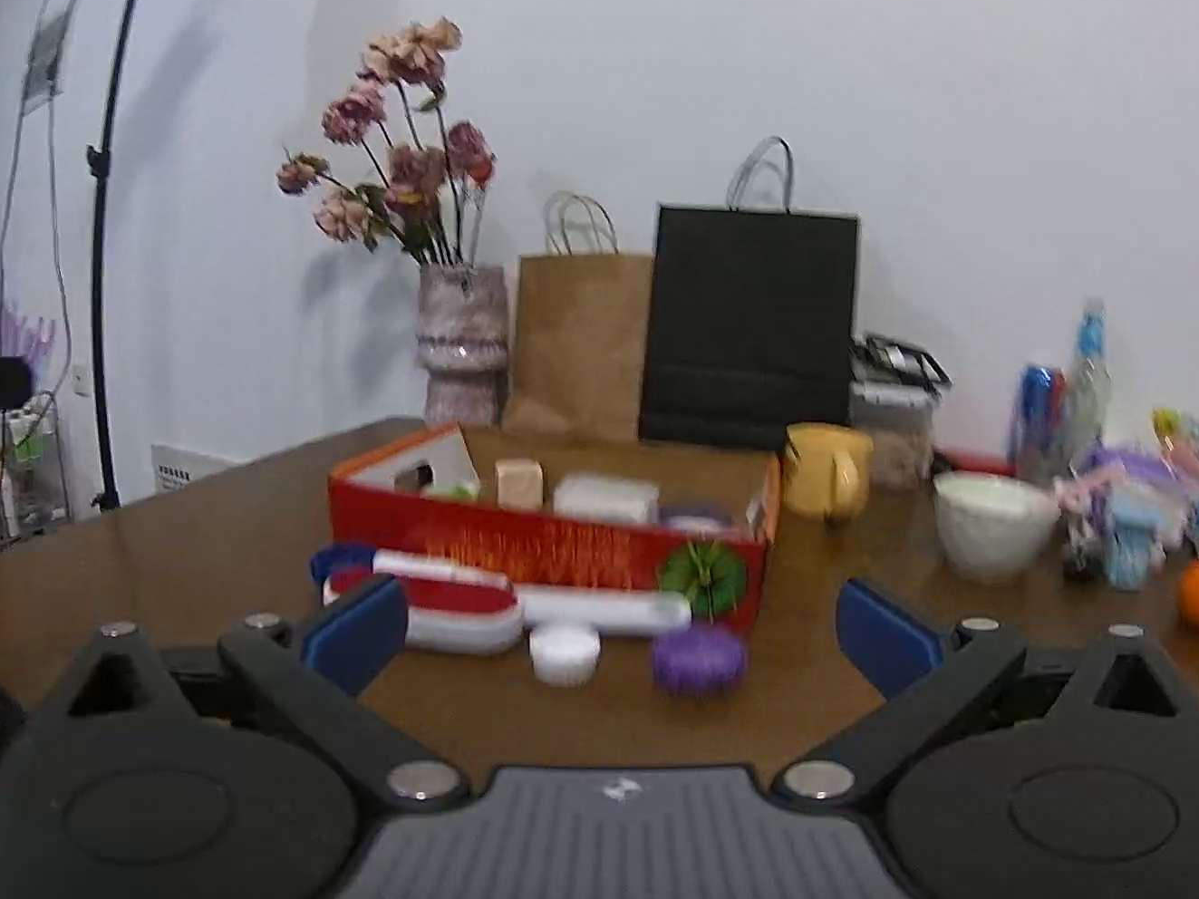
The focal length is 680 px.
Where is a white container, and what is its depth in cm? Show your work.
Pixel: (605, 499)
Opposite edges: (552, 492), (658, 506)
Apparent span = sqrt((658 - 552)^2 + (506 - 492)^2) = 107 px
Physical span ≈ 9.3 cm
Distance from the camera = focal length * physical span / apparent span = 680 * 9.3 / 107 = 59.1 cm
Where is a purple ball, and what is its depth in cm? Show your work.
Pixel: (701, 660)
Opposite edges: (651, 659), (748, 659)
Apparent span = 748 - 651 = 97 px
Physical span ≈ 5.5 cm
Distance from the camera = focal length * physical span / apparent span = 680 * 5.5 / 97 = 38.6 cm
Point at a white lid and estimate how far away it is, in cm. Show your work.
Pixel: (565, 653)
Opposite edges: (529, 654), (600, 654)
Apparent span = 600 - 529 = 71 px
Physical span ≈ 4.1 cm
Distance from the camera = focal length * physical span / apparent span = 680 * 4.1 / 71 = 39.3 cm
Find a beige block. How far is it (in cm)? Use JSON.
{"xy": [519, 483], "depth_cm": 64.6}
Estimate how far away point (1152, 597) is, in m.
0.461
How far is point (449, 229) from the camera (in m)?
0.944
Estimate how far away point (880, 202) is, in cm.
82.4
